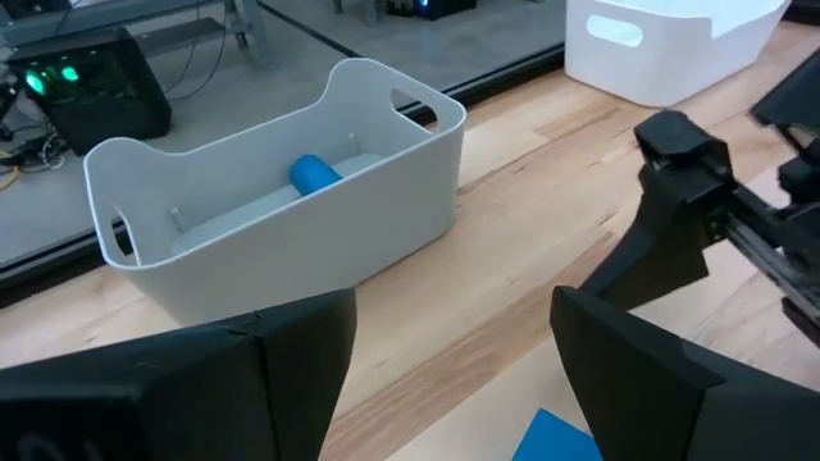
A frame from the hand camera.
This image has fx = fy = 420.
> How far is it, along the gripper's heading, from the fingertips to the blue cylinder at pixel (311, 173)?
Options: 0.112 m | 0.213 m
0.213 m
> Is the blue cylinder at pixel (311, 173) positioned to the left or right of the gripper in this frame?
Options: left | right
left
